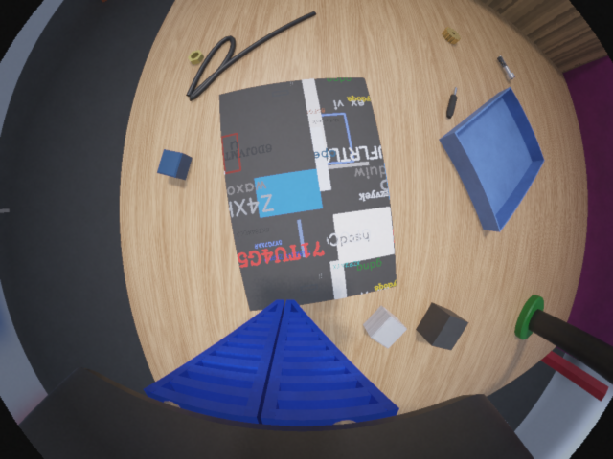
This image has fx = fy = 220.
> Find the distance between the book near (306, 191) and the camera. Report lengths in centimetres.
16.2 centimetres
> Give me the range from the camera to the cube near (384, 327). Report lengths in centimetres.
18.5 centimetres
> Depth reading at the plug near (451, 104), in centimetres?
18.6 centimetres
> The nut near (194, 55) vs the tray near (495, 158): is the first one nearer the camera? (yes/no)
Yes
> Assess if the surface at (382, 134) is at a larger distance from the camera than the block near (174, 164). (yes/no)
Yes
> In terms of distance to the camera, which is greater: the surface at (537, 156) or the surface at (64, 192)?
The surface at (64, 192)
